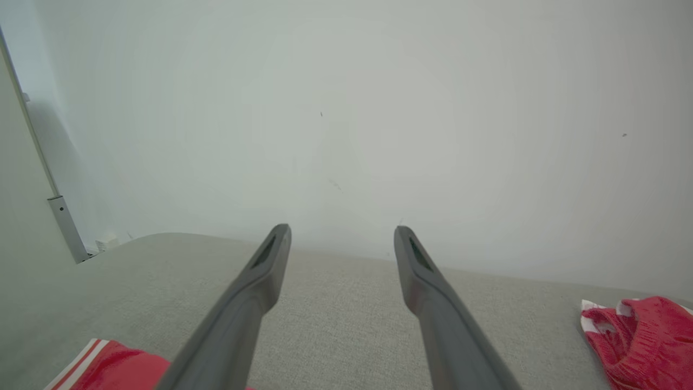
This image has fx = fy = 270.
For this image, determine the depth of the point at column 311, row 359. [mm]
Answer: 264 mm.
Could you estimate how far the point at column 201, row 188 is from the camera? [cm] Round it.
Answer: 75 cm.
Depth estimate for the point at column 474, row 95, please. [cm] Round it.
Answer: 47 cm.
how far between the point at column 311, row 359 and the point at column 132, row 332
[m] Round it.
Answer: 0.23 m.
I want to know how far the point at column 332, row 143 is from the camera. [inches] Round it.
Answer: 23 in.
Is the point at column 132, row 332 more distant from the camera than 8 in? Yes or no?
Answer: Yes.
